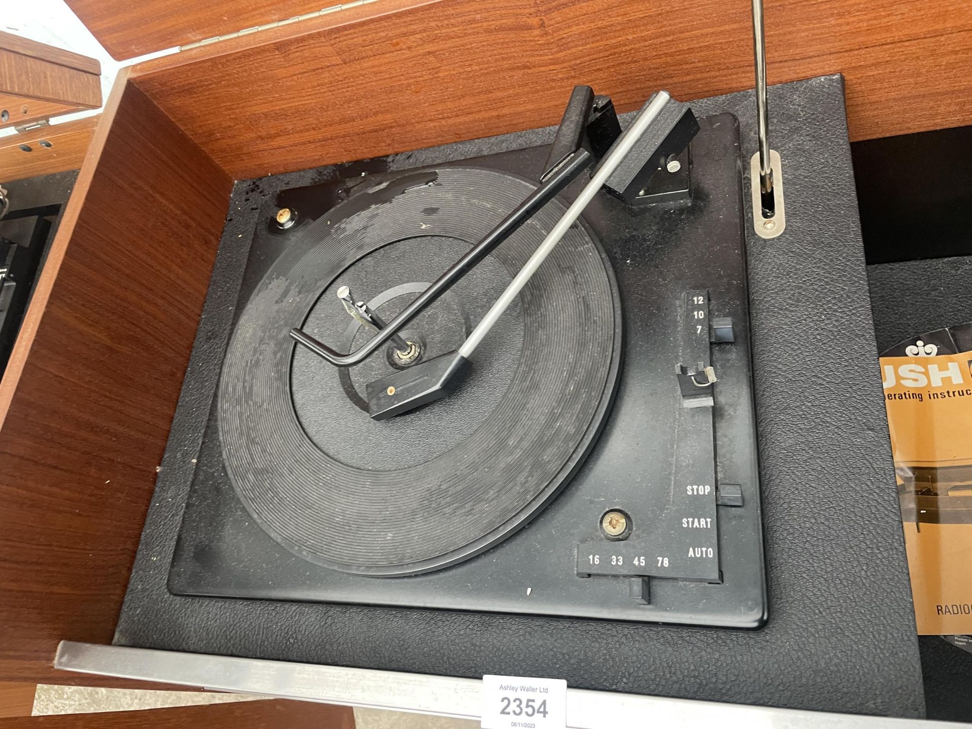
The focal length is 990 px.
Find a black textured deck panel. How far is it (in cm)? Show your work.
Position in the image: (803, 484)
Edge pixels: (126, 607), (885, 432)
Apparent size = √((885 − 126)² + (607 − 432)²) = 779 px
Real size ≈ 44.0 cm
Depth = focal length × real size / apparent size = 990 × 44.0 / 779 = 55.9 cm
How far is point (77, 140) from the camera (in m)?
0.776
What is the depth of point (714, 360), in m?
0.565
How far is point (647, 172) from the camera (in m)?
0.604
